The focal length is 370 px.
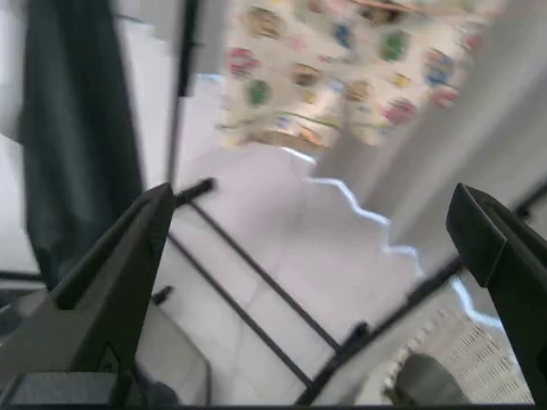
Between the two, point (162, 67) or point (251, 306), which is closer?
point (251, 306)

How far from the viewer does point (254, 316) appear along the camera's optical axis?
1053 mm

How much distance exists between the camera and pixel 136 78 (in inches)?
62.81

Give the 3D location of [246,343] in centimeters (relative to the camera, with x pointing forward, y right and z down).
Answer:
(99.8, -7.0, 37.3)

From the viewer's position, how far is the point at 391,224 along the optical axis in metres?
1.350

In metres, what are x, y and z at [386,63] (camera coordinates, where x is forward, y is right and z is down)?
(0.624, 0.195, -0.243)

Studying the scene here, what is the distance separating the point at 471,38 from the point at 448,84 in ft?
0.257

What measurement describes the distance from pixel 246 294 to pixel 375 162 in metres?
0.652

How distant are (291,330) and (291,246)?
295mm

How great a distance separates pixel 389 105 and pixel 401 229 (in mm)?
730

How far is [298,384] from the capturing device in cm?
95.6

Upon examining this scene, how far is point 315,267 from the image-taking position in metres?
1.216

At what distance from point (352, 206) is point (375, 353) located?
0.564 m

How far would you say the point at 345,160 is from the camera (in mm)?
1411

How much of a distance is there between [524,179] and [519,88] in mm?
247

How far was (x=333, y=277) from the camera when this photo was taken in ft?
3.949

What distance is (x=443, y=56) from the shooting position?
60.9 centimetres

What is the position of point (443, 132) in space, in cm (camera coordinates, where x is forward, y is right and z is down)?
(112.2, 52.8, -22.4)

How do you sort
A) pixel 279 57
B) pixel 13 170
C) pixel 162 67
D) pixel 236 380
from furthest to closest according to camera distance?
pixel 162 67 > pixel 13 170 > pixel 236 380 > pixel 279 57

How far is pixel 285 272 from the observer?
1.173m

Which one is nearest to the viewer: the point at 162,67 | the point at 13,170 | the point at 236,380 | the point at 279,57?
the point at 279,57

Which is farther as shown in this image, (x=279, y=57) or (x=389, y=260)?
(x=389, y=260)

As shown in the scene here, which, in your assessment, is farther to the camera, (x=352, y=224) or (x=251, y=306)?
(x=352, y=224)
